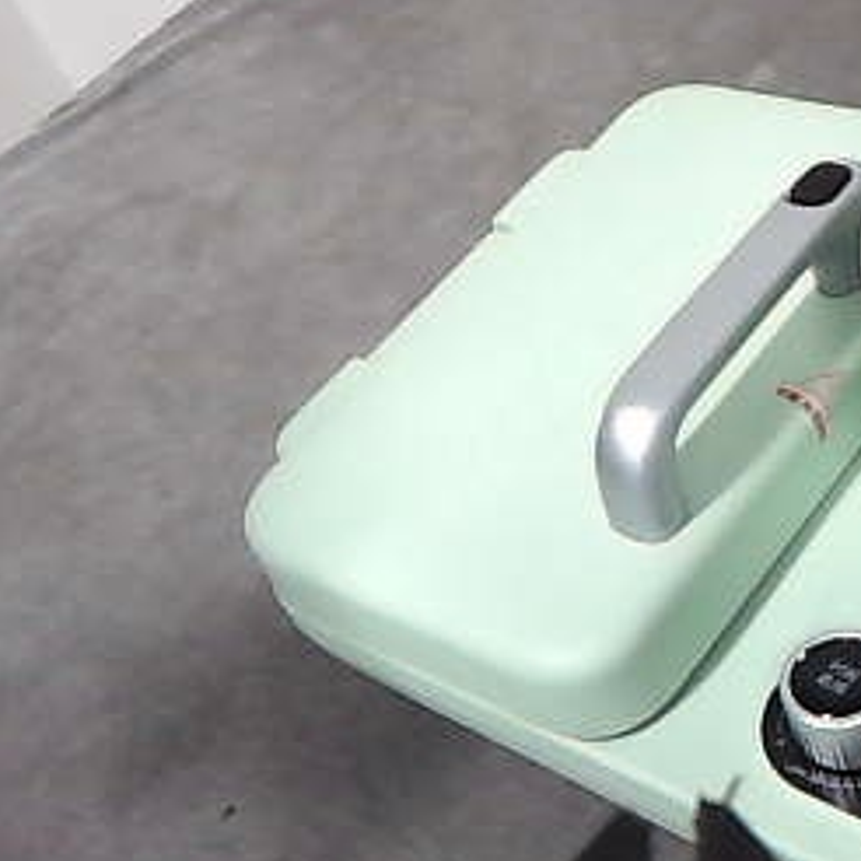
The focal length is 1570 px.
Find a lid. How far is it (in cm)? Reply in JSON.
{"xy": [432, 533], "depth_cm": 47.8}
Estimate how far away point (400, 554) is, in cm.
47.7
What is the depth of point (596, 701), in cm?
43.7
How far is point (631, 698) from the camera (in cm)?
43.8
